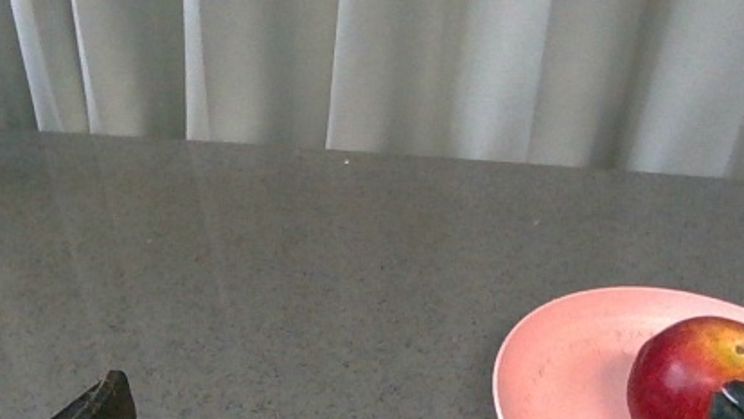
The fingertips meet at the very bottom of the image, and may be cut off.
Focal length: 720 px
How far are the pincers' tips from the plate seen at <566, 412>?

approximately 34.7 cm

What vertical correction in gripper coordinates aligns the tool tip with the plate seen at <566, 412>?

down by 22.2 cm

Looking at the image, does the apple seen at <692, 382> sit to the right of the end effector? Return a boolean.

true

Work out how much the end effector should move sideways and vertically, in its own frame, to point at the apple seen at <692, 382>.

right by 16.2 cm and down by 16.4 cm

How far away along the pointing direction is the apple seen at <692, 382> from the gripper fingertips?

approximately 19.7 cm

